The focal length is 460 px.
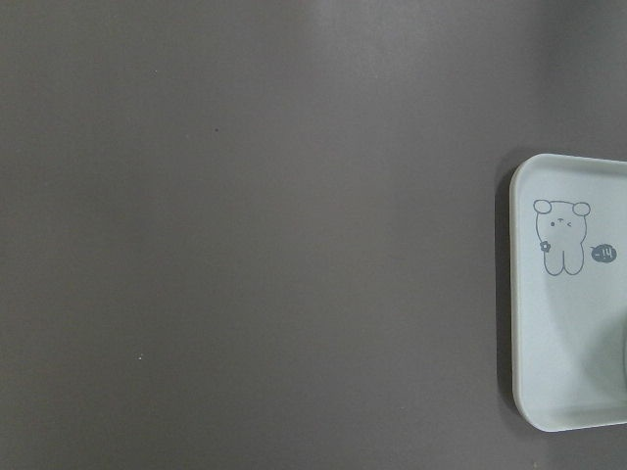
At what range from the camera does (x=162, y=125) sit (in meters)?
0.297

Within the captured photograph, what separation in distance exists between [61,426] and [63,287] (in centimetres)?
8.3

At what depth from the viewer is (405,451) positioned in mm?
331

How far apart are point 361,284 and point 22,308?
21.6cm

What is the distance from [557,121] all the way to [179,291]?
1.112 feet

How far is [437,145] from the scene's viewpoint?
355 millimetres

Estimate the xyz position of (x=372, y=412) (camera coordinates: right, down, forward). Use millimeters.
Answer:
(42, 125, 326)

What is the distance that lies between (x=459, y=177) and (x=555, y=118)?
11.2 centimetres

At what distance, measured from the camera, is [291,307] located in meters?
0.314

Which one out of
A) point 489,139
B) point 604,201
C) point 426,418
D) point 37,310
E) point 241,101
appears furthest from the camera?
point 604,201

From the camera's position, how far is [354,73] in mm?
339

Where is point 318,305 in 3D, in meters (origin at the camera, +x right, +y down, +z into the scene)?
(0.003, 0.048, 0.320)

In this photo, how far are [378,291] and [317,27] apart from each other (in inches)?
7.79

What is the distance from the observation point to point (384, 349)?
13.07 inches

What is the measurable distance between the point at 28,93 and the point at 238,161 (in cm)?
13.2

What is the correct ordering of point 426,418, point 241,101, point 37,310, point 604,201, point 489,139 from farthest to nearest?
point 604,201 → point 489,139 → point 426,418 → point 241,101 → point 37,310

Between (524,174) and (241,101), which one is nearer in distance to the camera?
(241,101)

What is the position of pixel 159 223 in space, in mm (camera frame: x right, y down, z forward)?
(-99, -9, 293)

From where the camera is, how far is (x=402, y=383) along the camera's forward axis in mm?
334

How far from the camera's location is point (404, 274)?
1.118 feet

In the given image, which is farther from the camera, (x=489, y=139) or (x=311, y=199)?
(x=489, y=139)

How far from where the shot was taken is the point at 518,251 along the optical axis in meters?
0.366

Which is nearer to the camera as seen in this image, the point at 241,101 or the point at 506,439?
the point at 241,101
